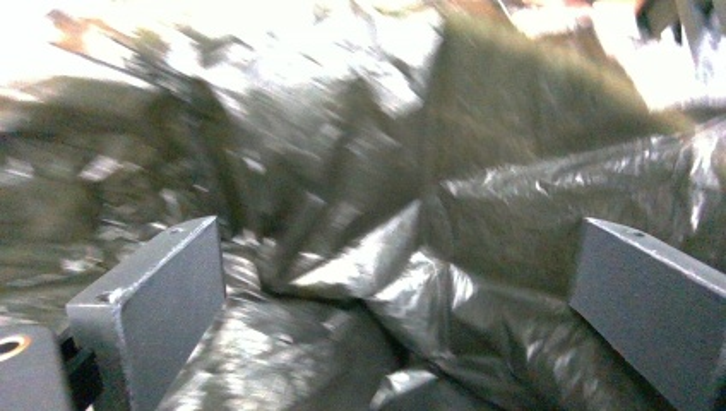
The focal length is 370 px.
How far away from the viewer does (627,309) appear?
8.0cm

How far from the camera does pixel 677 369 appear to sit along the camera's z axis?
0.07 meters

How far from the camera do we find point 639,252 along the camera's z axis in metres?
0.08

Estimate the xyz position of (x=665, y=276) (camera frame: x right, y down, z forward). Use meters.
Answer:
(0.058, 0.014, 0.071)

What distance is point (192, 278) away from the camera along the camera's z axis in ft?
0.27

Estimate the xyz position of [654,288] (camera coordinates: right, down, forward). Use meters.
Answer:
(0.058, 0.016, 0.073)

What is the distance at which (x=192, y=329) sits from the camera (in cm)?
8.4

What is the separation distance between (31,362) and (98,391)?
12 mm

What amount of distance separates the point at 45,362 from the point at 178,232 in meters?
0.04

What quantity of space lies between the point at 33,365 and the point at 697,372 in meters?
0.11

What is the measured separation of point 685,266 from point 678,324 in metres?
0.01

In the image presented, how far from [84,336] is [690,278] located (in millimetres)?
104

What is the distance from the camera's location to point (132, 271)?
68 mm

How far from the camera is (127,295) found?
0.06 metres

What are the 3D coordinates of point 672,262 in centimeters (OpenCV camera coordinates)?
(5.9, 1.1, 7.0)

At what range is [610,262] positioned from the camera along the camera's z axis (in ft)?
0.27

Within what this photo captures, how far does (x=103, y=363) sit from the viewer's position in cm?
6.0
